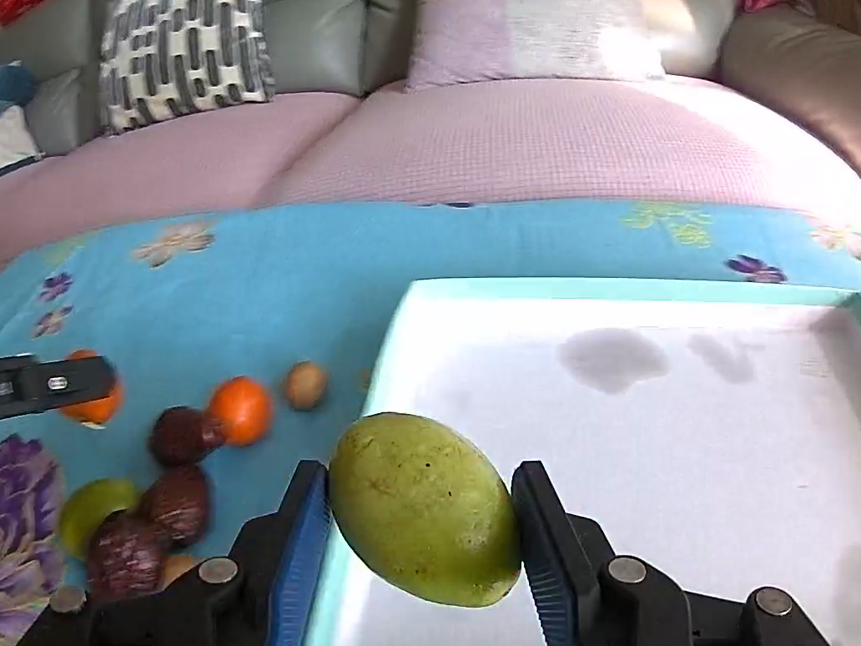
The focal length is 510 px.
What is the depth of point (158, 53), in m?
0.775
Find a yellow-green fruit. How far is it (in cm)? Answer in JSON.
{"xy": [420, 505], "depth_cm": 9.7}
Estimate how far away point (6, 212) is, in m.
0.687
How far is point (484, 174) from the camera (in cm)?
47.6
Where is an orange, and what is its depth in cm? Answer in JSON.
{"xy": [239, 403], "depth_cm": 24.7}
